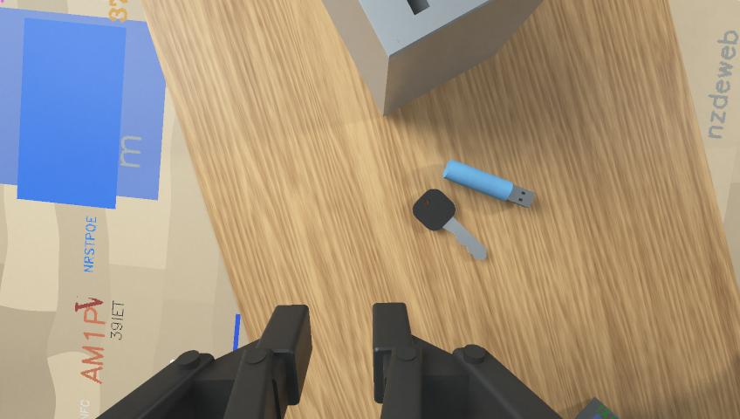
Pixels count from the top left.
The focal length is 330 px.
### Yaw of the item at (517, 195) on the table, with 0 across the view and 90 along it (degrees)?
21 deg.

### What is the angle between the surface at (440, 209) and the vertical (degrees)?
90 deg.

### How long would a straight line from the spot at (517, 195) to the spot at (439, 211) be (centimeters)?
3.9cm.

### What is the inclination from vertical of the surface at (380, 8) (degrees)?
90 deg.

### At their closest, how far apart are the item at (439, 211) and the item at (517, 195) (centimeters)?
0.7cm.

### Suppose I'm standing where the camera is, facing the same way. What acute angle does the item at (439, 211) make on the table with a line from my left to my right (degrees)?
43 deg.

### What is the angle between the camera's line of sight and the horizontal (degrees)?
87 deg.

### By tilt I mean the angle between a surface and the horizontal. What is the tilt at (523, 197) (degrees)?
0 deg.

